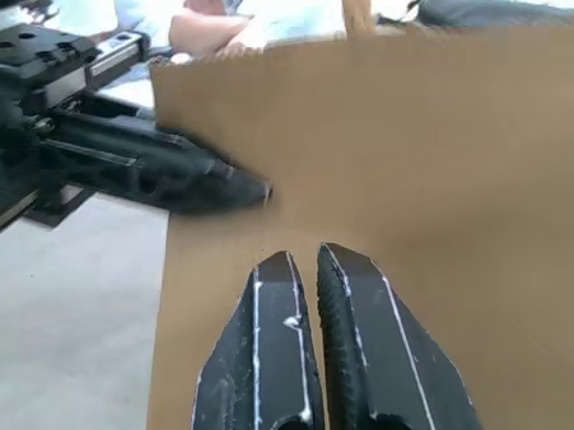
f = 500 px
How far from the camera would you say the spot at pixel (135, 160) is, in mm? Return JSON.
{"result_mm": 142}

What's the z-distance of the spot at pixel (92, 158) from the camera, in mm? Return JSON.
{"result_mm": 144}

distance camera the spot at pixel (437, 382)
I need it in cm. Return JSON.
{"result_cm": 6.4}

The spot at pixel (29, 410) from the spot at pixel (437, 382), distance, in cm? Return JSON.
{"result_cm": 21.0}

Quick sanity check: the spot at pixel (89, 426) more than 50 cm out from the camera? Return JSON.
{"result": false}

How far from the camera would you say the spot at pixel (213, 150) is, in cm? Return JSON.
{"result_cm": 14.6}

